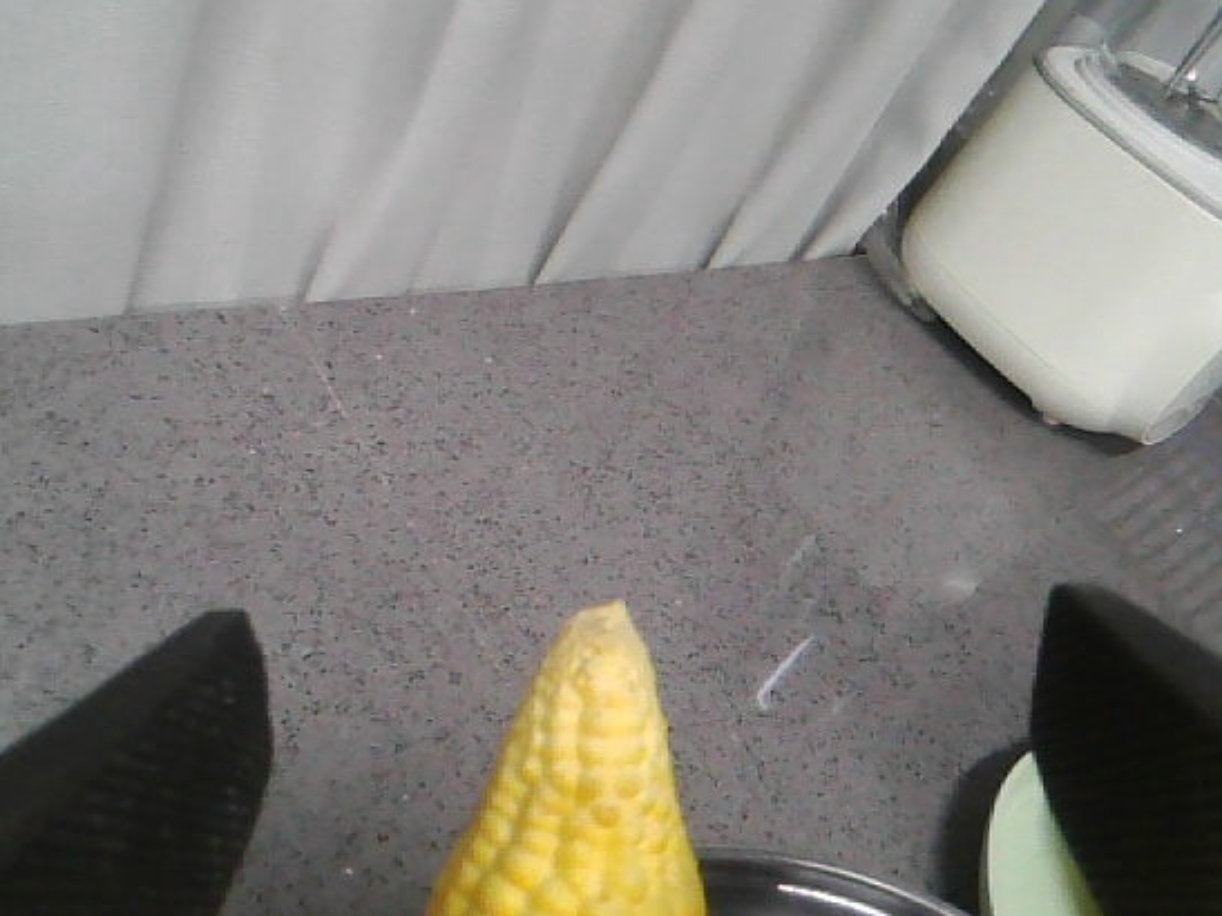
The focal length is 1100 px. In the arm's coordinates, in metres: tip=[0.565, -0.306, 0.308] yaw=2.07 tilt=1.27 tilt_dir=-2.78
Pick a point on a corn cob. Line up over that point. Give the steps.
Corn cob: at (573, 874)
Where the gripper would land: (533, 816)
Offset right in the image: about 0.007 m
Offset up in the image: about -0.006 m
Image right, in the arm's axes = (cos(yaw), sin(yaw)) = (cos(2.07), sin(2.07)) = (-0.479, 0.878)
Image up, in the arm's axes = (-sin(yaw), cos(yaw)) = (-0.878, -0.479)
Move = offset right * image right + offset up * image up = 0.007 * (-0.479, 0.878) + (-0.006) * (-0.878, -0.479) = (0.002, 0.009) m
Target = tip + move = (0.565, -0.306) + (0.002, 0.009) = (0.567, -0.297) m
Distance to move = sqrt(0.002^2 + 0.009^2) = 0.009 m
Lined up already (within 0.02 m)? 0.009 < 0.02, so yes
